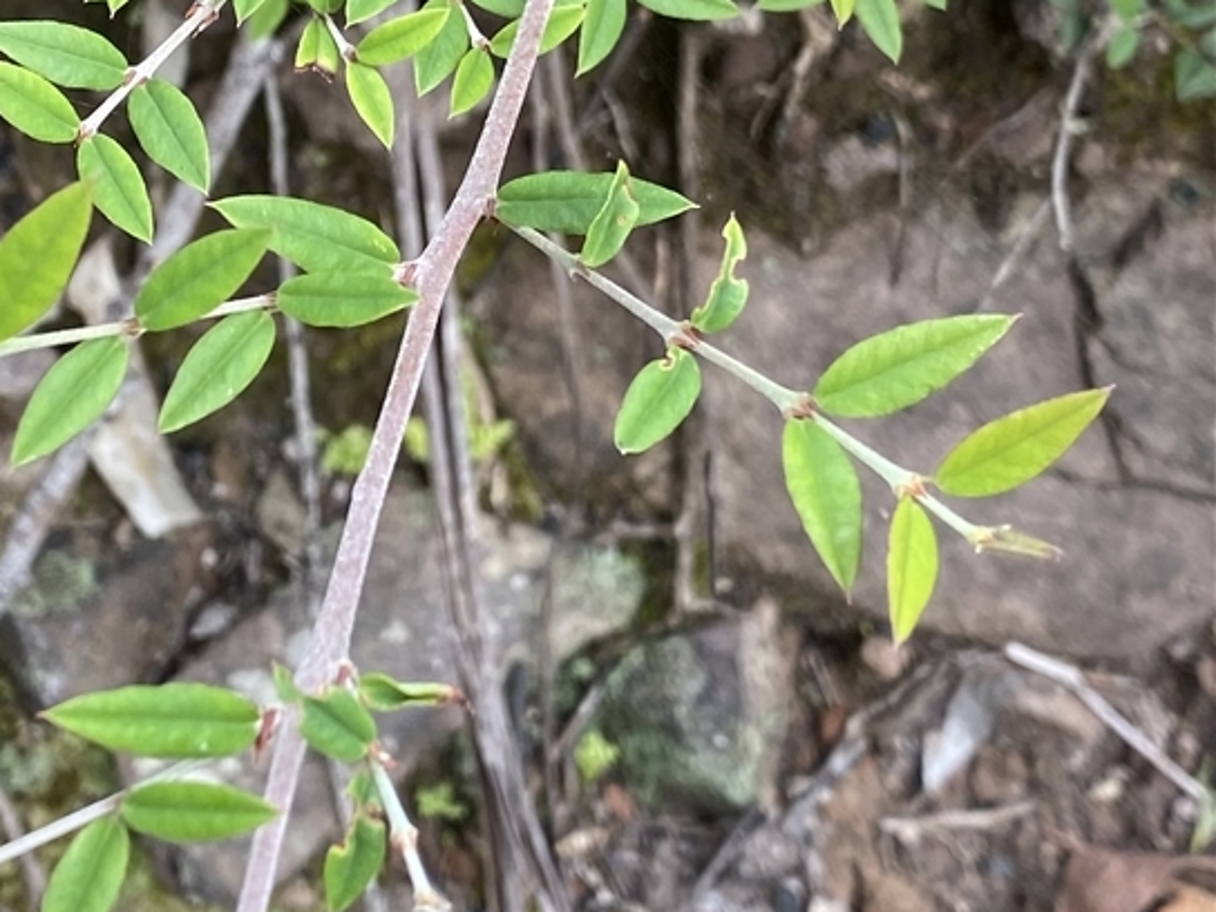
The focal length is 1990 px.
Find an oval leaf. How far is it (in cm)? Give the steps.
Location: (164, 720)
Edges: (43, 716), (258, 720)
Size in the image = √((258 − 43)² + (720 − 716)²) = 215 px
True size ≈ 2.7 cm
Depth = focal length × true size / size in the image = 1990 × 2.7 / 215 = 25.0 cm
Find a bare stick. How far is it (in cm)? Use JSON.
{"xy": [385, 443], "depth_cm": 25.1}
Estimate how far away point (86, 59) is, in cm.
27.5
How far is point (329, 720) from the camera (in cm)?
24.8
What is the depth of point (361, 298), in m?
0.256
